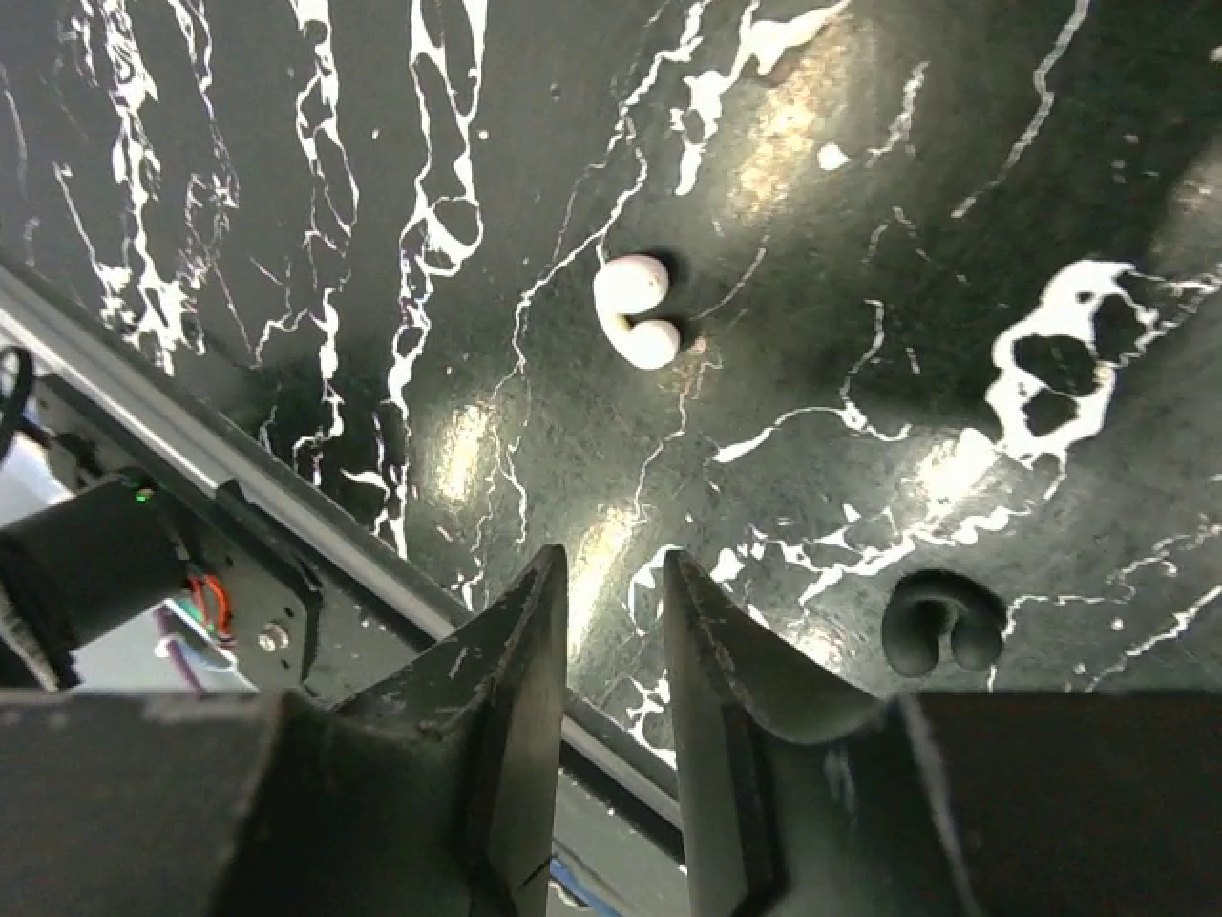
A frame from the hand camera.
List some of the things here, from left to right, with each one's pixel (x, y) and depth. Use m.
white curved object: [625, 287]; 0.179 m
black curved object: [923, 608]; 0.181 m

